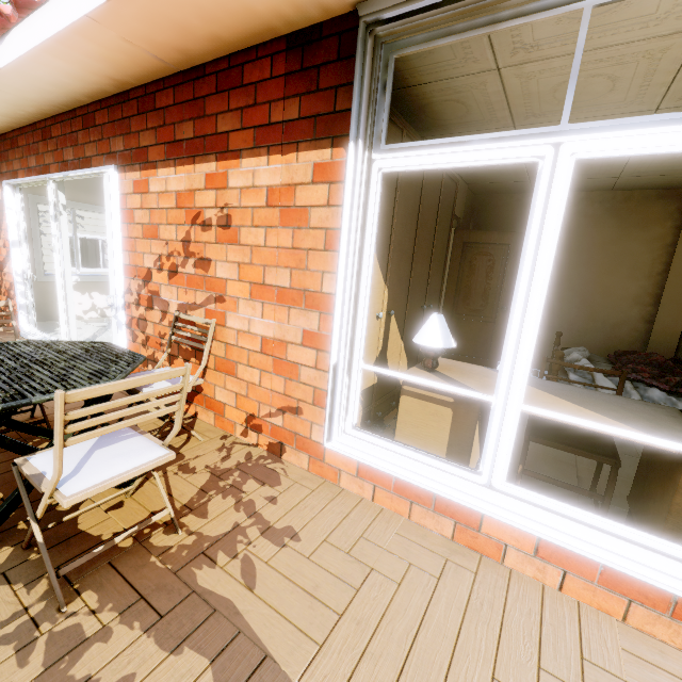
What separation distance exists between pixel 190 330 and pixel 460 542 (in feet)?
8.16

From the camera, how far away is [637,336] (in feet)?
16.4

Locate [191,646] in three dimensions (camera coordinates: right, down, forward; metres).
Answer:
(-0.56, 1.13, 1.27)

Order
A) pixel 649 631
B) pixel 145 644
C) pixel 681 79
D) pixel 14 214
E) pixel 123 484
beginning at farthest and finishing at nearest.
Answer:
pixel 14 214, pixel 681 79, pixel 123 484, pixel 649 631, pixel 145 644

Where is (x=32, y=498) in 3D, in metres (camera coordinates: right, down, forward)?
(-1.73, 0.88, 1.92)

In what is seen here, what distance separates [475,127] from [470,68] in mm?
1003

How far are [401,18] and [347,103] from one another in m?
0.42

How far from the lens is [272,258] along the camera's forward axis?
229 centimetres

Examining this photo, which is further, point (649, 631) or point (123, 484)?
point (123, 484)

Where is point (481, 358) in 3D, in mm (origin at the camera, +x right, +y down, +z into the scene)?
(2212, 278, 5383)

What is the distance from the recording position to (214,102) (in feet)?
7.79

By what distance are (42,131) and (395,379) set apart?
478 cm

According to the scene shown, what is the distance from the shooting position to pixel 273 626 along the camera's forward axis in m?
1.36

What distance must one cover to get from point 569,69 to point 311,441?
3.00m

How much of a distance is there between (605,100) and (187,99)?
314cm

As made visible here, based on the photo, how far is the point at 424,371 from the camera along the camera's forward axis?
7.25ft

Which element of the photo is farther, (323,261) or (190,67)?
(190,67)

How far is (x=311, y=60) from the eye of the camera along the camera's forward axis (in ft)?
6.33

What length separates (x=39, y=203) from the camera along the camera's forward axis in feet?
18.7

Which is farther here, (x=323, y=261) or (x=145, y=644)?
(x=323, y=261)

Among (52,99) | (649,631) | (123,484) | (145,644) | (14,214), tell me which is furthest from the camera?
(14,214)

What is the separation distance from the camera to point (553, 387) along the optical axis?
2.11m

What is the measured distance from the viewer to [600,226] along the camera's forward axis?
16.6ft
